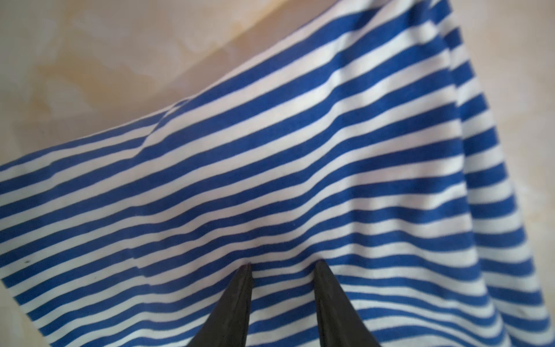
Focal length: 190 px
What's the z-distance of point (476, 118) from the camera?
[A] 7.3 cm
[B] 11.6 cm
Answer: A
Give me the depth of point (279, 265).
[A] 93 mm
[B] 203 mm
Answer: A
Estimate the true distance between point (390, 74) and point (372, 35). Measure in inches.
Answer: 0.6 in
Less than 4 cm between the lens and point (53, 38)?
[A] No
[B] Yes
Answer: A
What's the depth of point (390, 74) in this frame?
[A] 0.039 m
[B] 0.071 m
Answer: B
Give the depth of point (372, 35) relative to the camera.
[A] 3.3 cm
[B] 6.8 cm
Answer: B
